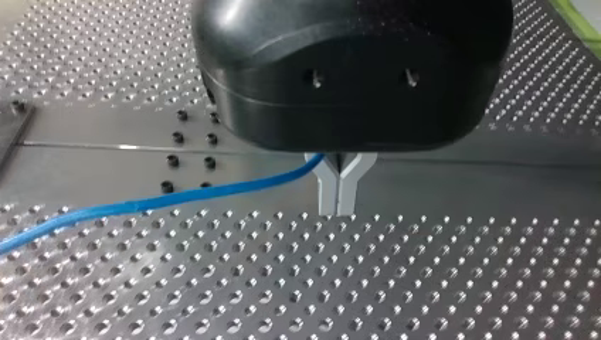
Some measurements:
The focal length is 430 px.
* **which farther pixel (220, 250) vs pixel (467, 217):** pixel (467, 217)
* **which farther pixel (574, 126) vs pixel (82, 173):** pixel (574, 126)
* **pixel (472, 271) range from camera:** 13.0in
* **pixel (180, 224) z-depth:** 12.8in
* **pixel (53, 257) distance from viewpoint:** 11.6in
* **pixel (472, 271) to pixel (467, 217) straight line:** 2.1in
